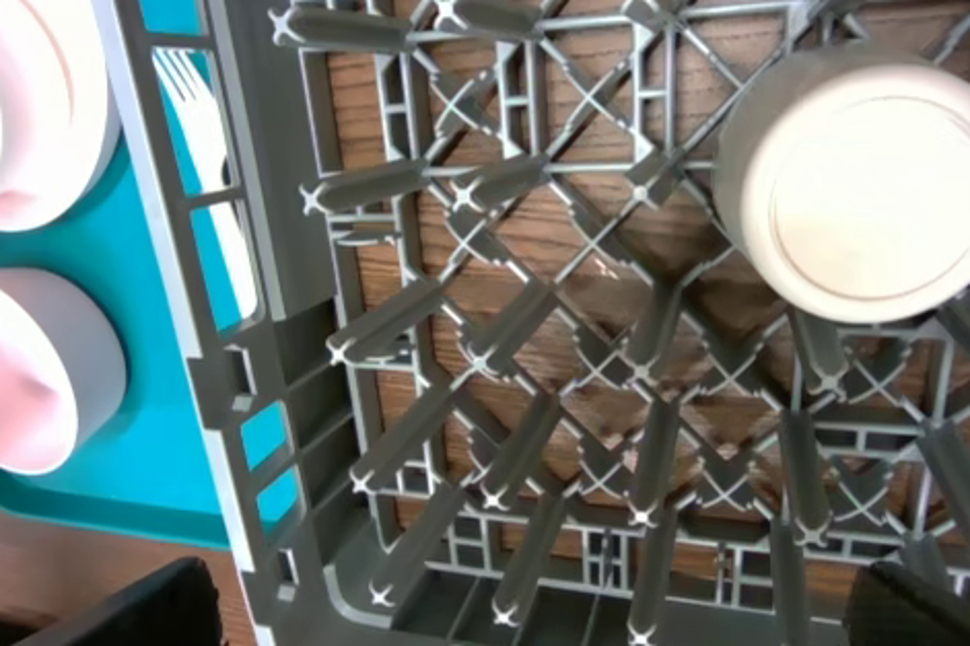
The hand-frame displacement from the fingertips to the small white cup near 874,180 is 7.2cm to the right, 4.6cm up and 7.1cm forward.
